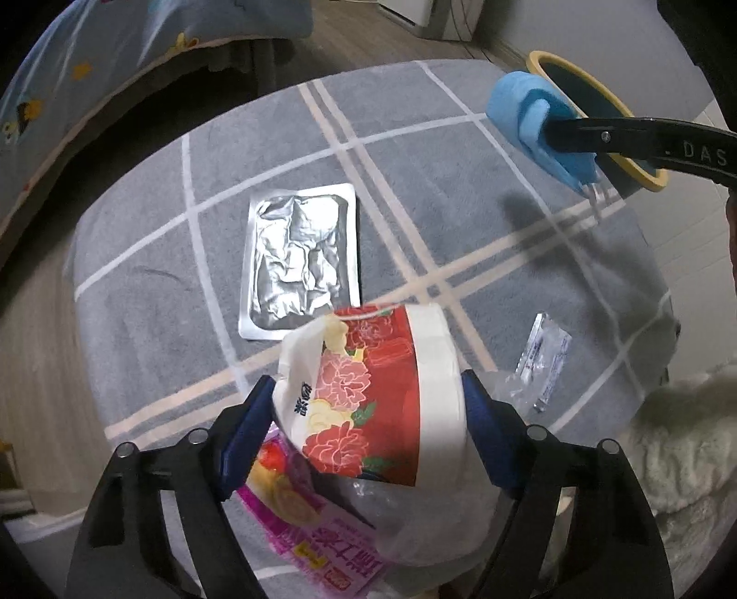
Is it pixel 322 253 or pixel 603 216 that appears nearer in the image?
pixel 322 253

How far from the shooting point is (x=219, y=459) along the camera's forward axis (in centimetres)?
6.3

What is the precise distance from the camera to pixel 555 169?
0.361 feet

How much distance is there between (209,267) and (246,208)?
0.153 ft

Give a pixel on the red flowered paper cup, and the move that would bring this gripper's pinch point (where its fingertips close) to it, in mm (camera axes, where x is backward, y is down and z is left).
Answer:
(373,396), offset (19, 3, -2)

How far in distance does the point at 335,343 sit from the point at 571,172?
155 millimetres

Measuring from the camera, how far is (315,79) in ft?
0.676

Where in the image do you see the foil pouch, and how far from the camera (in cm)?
[302,261], 15.6 cm

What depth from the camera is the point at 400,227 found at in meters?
0.174

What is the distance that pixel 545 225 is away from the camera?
0.600ft

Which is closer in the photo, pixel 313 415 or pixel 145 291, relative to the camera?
pixel 313 415

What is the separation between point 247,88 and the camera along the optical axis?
1.589 ft

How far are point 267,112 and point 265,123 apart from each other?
0.63 inches

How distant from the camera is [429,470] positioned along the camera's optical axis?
9.1cm

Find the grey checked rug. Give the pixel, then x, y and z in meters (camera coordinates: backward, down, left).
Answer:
(152,295), at (-0.151, -0.006, 0.146)

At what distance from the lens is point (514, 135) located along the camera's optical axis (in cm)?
10.7

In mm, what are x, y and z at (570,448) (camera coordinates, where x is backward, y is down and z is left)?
(-62, 44, -61)

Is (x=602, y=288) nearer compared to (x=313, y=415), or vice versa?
(x=313, y=415)

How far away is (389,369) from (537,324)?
0.356 feet

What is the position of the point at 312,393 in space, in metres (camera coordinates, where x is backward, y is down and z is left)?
(-0.113, 0.037, 0.024)
